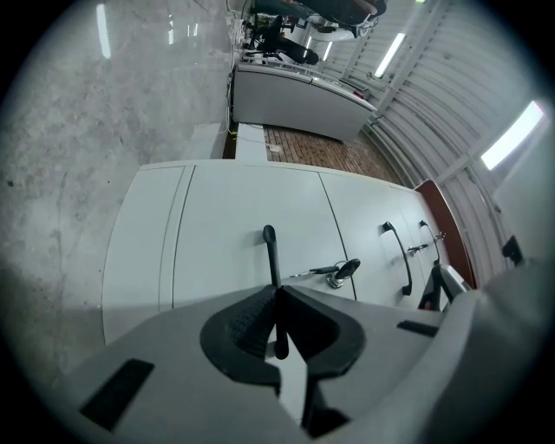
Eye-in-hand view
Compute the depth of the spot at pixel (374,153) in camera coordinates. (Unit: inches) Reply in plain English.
Looks like 67.8 inches.

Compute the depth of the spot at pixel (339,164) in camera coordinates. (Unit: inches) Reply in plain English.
Roughly 48.6 inches from the viewpoint.

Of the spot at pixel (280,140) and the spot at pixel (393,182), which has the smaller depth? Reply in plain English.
The spot at pixel (280,140) is closer to the camera.

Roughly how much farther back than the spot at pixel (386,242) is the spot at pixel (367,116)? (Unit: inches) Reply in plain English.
Around 36.2 inches, I think.

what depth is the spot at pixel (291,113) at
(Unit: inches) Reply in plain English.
Its depth is about 42.8 inches.

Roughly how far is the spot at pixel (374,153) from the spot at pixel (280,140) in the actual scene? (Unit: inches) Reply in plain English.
Best guess: 66.3 inches.

